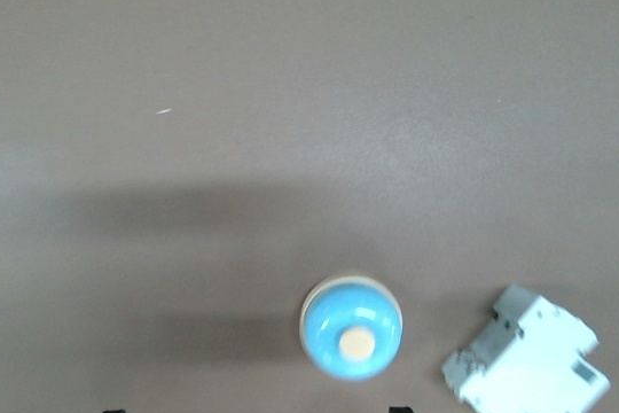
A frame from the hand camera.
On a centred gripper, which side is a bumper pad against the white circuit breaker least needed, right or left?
Left.
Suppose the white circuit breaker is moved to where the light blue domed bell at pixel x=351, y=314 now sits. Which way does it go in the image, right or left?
Left.
